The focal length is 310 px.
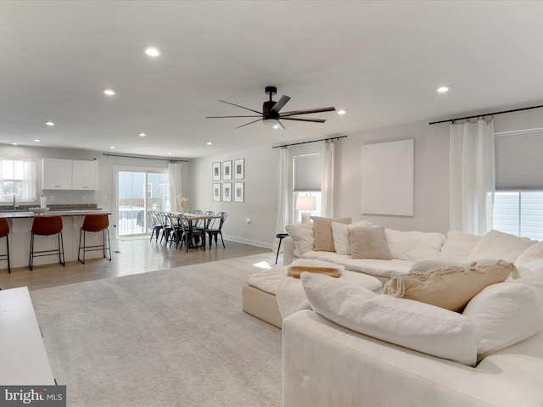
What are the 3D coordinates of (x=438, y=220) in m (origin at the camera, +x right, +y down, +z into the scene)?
(2.66, 0.28, 4.95)

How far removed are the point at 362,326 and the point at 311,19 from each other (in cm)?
203

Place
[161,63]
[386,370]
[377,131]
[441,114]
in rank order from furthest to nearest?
[377,131]
[441,114]
[161,63]
[386,370]

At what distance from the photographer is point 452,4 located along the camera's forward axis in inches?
79.1

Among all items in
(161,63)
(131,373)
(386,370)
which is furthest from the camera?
(161,63)

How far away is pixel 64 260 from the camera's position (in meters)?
5.66

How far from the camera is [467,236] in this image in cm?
379

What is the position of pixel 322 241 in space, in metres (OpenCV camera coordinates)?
(0.77, 0.57, 4.68)

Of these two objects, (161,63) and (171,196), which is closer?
(161,63)

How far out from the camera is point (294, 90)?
367 cm

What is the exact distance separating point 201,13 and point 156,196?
866cm

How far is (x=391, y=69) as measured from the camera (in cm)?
307

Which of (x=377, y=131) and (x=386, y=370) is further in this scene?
(x=377, y=131)

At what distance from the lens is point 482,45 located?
2.56 metres

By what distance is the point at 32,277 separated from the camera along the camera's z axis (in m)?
4.79

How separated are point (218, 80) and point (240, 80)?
0.77 ft

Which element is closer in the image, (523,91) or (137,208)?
(523,91)

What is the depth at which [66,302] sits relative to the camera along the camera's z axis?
365cm

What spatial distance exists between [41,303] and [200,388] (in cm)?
269

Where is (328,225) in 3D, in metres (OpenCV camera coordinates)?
(0.88, 0.35, 4.79)

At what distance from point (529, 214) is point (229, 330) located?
4273mm

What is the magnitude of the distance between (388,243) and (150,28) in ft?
12.4

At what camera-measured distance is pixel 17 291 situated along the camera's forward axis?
2.06 m
